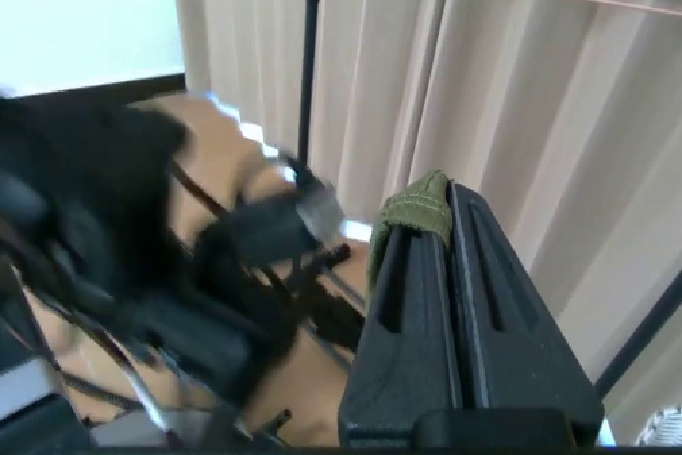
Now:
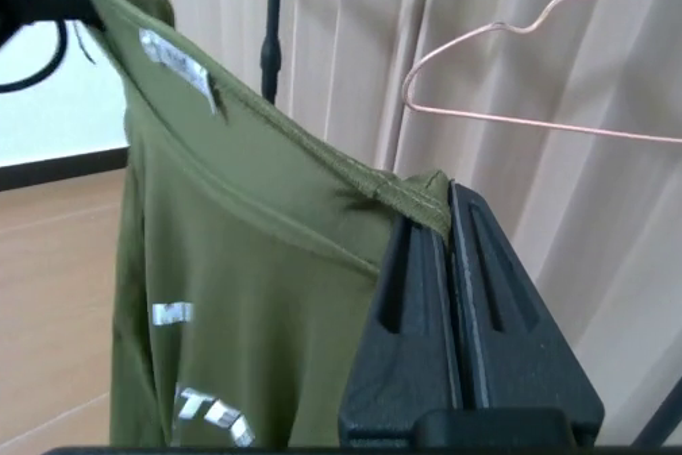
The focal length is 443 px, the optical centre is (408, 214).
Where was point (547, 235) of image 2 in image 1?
[578, 142]
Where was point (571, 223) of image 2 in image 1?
[603, 129]
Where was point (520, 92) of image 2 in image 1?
out of view
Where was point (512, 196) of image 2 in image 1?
[546, 103]
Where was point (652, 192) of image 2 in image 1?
out of view
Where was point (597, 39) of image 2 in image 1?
out of view
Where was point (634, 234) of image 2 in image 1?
[664, 136]
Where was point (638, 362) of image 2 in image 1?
[657, 262]
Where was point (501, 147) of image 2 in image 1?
[539, 52]
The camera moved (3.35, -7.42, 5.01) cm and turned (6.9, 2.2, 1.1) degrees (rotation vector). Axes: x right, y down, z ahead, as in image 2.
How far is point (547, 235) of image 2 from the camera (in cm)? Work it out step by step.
In image 1: (578, 142)
Lens distortion: small
Without the rotation = (578, 142) rotated by (-6.9, -2.2, -1.1) degrees = (556, 194)
Shift in y = 194 − 235 = -41 px
Pixels from centre = 194 − 214 = -20 px
Depth = (focal length × move down − pixels from centre × move ahead) / shift = (443 × (-7.42) − (-20) × 5.01) / (-41) = (-3287.06 − (-100.2)) / (-41) = -3186.86 / (-41) = 77.7 cm
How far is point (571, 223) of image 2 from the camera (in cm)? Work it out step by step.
In image 1: (603, 129)
Lens distortion: small
Without the rotation = (603, 129) rotated by (-6.9, -2.2, -1.1) degrees = (579, 181)
Shift in y = 181 − 223 = -42 px
Pixels from centre = 181 − 214 = -33 px
Depth = (focal length × move down − pixels from centre × move ahead) / shift = (443 × (-7.42) − (-33) × 5.01) / (-42) = (-3287.06 − (-165.33)) / (-42) = -3121.73 / (-42) = 74.3 cm
